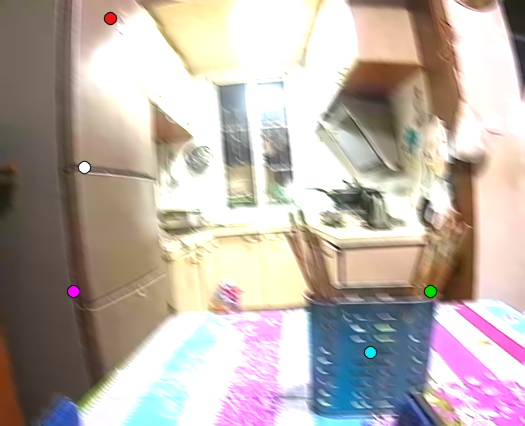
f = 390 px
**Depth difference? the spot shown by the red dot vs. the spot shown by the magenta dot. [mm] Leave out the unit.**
176

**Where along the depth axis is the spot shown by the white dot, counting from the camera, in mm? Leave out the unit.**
927

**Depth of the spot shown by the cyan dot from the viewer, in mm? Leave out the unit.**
399

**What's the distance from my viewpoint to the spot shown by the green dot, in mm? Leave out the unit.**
416

